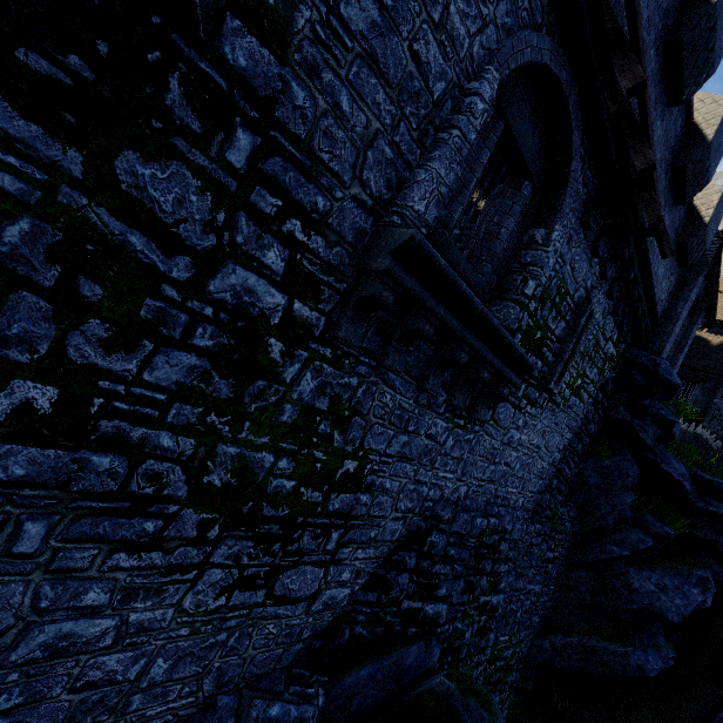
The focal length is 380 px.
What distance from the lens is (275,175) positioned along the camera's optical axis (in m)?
3.34

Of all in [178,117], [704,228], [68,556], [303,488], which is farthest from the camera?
[704,228]

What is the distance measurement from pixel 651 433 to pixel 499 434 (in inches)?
317

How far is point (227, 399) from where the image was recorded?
12.1 ft

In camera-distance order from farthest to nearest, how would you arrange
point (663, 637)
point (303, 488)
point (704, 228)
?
point (663, 637), point (704, 228), point (303, 488)

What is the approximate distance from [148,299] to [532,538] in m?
11.5

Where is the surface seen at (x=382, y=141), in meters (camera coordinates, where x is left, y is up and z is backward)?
(-0.21, 2.30, -3.93)

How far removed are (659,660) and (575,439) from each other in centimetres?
754

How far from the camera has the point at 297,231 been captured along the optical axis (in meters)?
3.64

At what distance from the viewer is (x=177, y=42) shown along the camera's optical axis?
2642mm

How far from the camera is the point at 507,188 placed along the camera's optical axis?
652 centimetres

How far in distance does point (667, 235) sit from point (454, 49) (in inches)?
212

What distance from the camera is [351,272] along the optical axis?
13.8ft

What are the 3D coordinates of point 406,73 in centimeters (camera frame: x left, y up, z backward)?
(-47, 297, -388)

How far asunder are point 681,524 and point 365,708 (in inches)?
535

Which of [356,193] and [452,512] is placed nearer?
[356,193]

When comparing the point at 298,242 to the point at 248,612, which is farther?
the point at 248,612

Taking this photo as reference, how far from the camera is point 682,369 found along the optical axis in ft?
75.6

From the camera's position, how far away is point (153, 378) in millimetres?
3208

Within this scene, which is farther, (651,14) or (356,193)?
(651,14)

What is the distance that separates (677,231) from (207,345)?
1295cm

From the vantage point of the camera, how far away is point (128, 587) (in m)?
3.64

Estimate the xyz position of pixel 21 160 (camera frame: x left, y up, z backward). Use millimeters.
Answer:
(2094, 1241, -2338)
